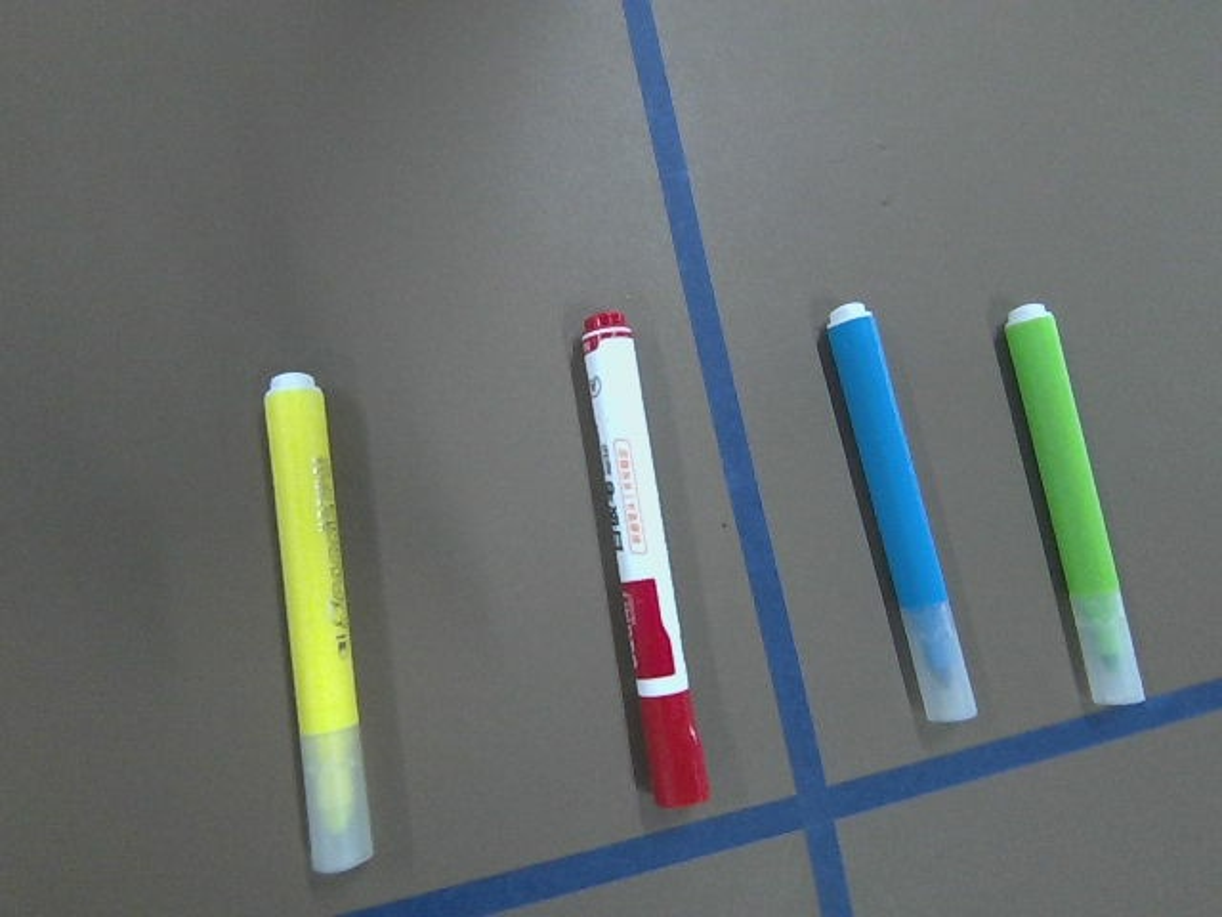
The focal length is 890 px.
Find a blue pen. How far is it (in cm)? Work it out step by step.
Pixel: (854, 339)
Edge pixels: (846, 304), (954, 720)
Apparent size = √((954 − 846)² + (720 − 304)²) = 430 px
True size ≈ 13.4 cm
Depth = focal length × true size / apparent size = 890 × 13.4 / 430 = 27.7 cm
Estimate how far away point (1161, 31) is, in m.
0.342
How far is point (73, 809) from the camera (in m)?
0.231
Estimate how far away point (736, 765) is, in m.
0.268
